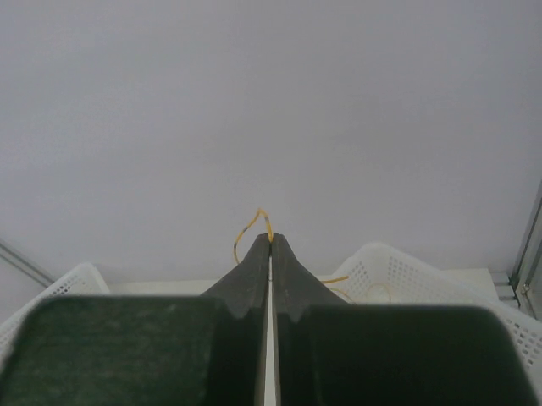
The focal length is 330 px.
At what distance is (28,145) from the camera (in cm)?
59.7

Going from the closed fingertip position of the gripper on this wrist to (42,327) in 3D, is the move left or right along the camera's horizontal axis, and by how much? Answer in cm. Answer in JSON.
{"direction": "left", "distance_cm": 2.2}

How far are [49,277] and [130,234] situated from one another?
435 millimetres

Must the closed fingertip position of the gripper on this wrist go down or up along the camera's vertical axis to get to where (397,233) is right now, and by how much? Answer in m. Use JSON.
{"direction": "down", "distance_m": 0.032}

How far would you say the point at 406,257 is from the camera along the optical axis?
59.1 cm

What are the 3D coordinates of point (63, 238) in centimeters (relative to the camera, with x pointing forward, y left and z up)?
(80.8, 51.6, -7.6)

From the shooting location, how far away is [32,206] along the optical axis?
732 mm

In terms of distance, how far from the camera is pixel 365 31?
0.380 metres

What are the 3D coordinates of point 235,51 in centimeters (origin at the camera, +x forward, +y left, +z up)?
(42.0, 4.6, 20.0)

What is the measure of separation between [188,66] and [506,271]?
26.70 inches

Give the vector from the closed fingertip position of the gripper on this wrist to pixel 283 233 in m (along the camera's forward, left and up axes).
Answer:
(0.512, -0.024, -0.034)

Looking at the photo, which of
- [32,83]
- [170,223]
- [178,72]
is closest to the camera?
[178,72]

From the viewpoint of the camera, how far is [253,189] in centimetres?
58.7

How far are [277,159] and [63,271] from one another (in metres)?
0.778

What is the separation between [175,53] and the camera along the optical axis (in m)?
0.434

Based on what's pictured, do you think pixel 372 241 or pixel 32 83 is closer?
pixel 32 83

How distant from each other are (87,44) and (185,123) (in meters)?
0.163

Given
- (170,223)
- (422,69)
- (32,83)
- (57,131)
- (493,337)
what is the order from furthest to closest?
(170,223), (57,131), (32,83), (422,69), (493,337)

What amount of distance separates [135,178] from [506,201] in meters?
0.632

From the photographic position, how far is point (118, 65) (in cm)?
45.9

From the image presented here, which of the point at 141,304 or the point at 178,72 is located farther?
the point at 178,72

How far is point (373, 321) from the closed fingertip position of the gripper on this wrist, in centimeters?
11.7

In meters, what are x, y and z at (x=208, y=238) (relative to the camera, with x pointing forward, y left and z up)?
(0.713, 0.136, -0.066)

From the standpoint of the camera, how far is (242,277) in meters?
0.094

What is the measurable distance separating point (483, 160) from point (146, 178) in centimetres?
55.5

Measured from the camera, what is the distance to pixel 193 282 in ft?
2.784

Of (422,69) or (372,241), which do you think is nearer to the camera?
(422,69)
